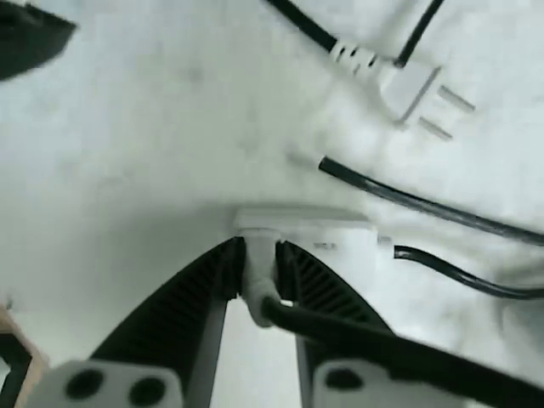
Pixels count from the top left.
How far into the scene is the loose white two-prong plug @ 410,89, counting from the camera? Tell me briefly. That's 138 millimetres.
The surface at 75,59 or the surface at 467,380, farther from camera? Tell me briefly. The surface at 75,59 sits farther back.
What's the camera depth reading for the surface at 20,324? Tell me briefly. About 146 millimetres from the camera.
